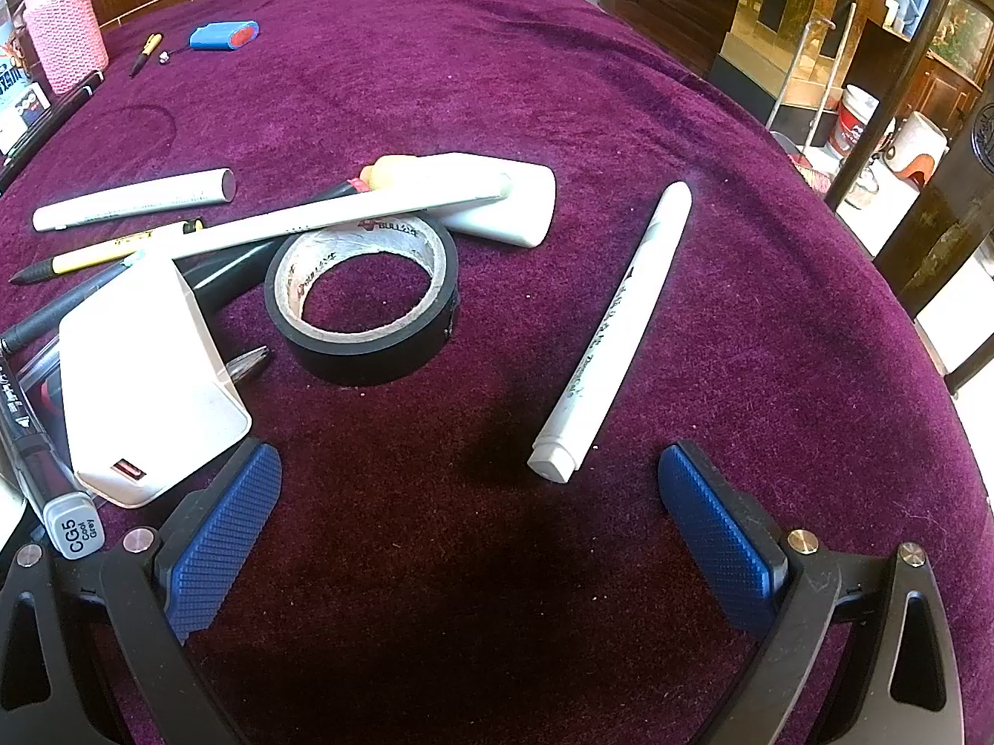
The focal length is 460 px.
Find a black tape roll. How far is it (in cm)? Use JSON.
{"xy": [375, 356], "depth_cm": 11.5}
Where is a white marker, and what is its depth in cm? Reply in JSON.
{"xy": [577, 416], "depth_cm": 11.0}
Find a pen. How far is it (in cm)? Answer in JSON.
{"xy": [124, 245], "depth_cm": 15.4}
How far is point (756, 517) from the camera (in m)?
0.070
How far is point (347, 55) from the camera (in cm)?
26.9
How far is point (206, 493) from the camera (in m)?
0.080
